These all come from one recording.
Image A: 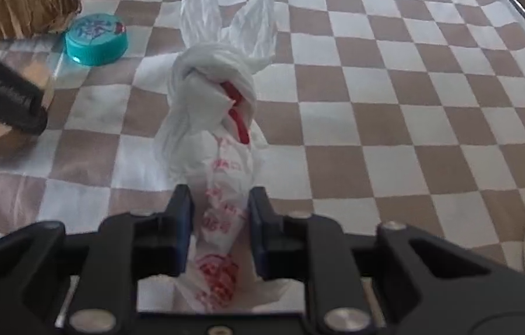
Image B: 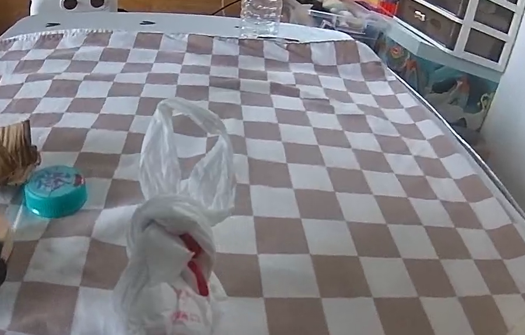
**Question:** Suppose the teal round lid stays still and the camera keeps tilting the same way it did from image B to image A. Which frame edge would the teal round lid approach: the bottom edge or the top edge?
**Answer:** The top edge

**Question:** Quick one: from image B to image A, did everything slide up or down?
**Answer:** Up

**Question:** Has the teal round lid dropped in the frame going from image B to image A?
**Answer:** No

